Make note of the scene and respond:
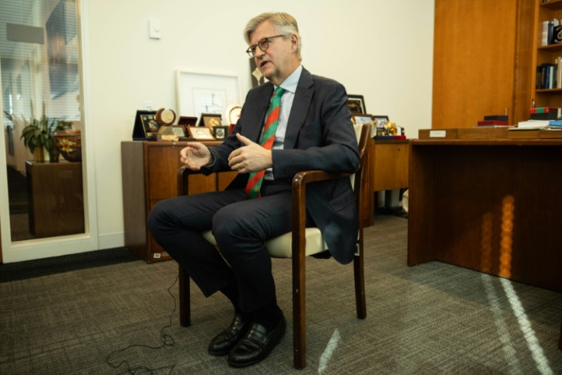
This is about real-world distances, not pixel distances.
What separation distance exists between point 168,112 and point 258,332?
187cm

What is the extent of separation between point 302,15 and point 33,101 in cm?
237

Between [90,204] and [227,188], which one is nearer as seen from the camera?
[227,188]

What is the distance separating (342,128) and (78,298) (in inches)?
62.8

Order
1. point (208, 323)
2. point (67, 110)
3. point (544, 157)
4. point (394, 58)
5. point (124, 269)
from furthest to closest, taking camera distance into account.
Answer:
1. point (394, 58)
2. point (67, 110)
3. point (124, 269)
4. point (544, 157)
5. point (208, 323)

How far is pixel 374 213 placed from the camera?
4278 millimetres

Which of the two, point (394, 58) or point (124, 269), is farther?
point (394, 58)

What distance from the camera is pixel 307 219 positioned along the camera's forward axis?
62.1 inches

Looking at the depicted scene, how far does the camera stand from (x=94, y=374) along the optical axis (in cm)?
144

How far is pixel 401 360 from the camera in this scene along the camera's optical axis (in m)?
1.51

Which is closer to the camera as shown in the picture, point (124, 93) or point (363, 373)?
point (363, 373)

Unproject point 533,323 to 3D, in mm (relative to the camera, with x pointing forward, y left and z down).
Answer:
(1801, -1056, 569)

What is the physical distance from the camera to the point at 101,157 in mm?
3025

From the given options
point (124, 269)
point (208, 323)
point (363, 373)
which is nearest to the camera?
point (363, 373)

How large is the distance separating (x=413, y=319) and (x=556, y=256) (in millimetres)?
908

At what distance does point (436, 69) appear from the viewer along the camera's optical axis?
505 centimetres

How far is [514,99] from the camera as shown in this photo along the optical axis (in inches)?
173

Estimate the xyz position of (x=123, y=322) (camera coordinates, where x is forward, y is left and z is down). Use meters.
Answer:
(1.87, 0.69, 0.59)

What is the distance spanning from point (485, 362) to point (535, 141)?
1.02 m

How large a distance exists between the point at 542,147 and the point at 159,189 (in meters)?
2.20

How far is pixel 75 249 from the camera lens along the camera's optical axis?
298cm

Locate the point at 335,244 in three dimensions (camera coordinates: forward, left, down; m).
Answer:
(1.56, -0.20, 0.21)

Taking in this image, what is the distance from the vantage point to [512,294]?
7.03ft
